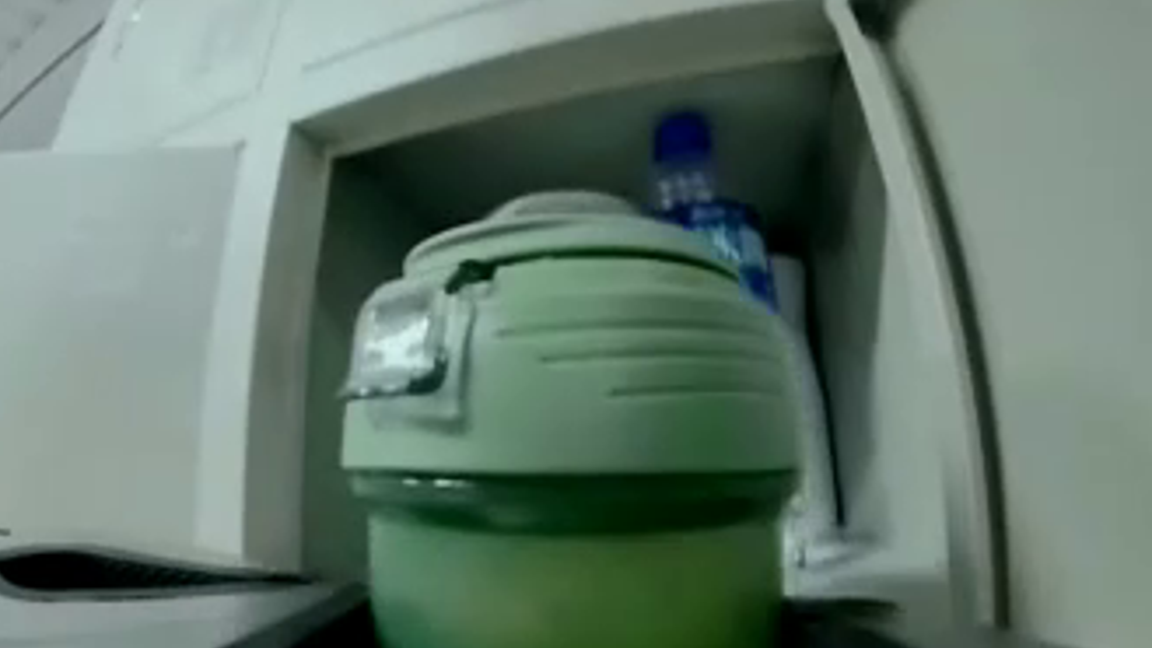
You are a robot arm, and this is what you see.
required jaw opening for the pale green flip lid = 0.04 m.
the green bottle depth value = 0.06 m.
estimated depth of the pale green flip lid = 0.06 m.
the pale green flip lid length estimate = 0.06 m.
